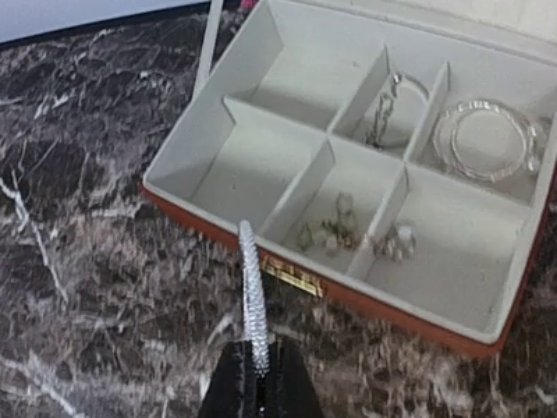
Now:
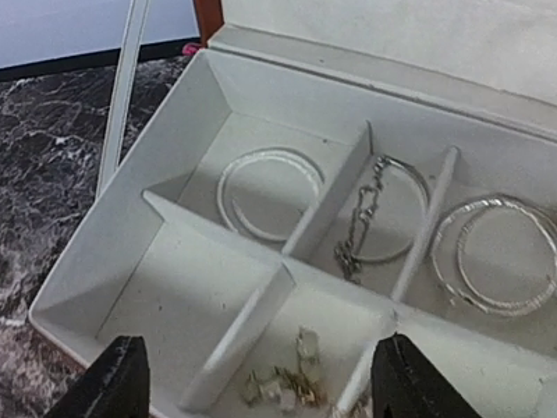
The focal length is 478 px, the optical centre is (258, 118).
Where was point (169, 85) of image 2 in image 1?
[234, 27]
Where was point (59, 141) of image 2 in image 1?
[143, 75]
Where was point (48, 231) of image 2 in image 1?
[138, 142]
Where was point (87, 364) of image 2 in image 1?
[190, 209]
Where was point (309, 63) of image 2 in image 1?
[342, 4]
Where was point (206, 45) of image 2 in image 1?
out of view
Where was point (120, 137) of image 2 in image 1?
[210, 55]
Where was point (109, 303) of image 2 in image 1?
[194, 185]
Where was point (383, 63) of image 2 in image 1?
[394, 3]
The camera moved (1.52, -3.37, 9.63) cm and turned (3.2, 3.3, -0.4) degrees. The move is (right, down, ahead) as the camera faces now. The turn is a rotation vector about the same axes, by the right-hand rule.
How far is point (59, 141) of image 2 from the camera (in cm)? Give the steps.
In image 1: (143, 75)
Lens distortion: too large to triangulate
Estimated depth ≈ 32.9 cm
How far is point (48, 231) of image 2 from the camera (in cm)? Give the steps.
In image 1: (138, 142)
Lens distortion: too large to triangulate
Estimated depth ≈ 28.6 cm
